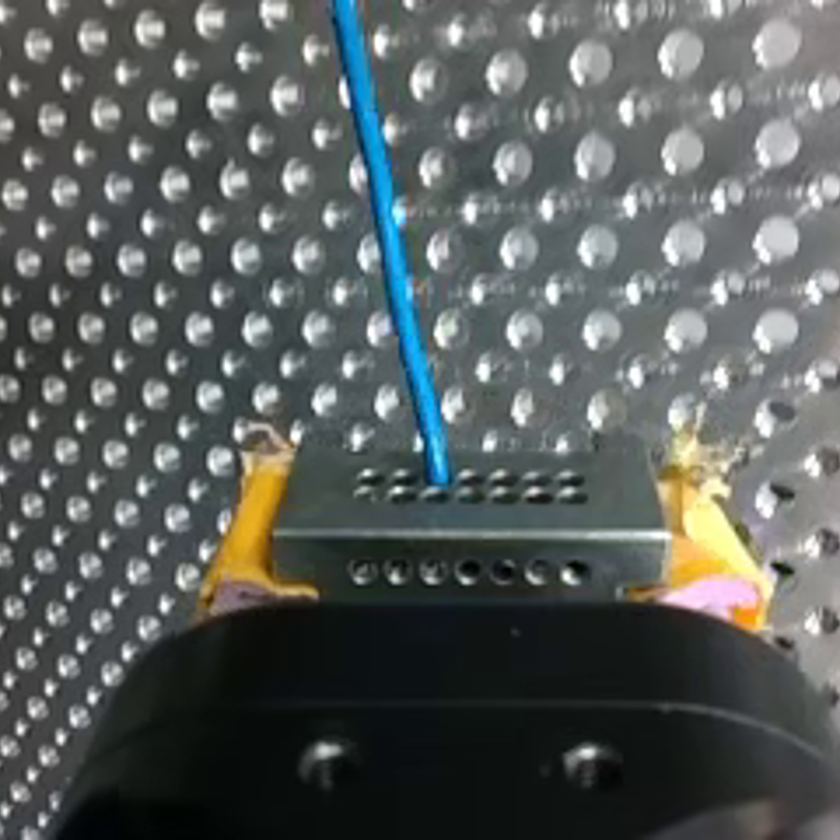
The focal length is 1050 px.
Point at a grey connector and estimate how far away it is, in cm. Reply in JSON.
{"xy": [460, 544], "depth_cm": 10.8}
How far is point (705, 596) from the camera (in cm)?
11.1
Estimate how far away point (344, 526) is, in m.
0.11
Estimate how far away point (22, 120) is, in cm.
30.2
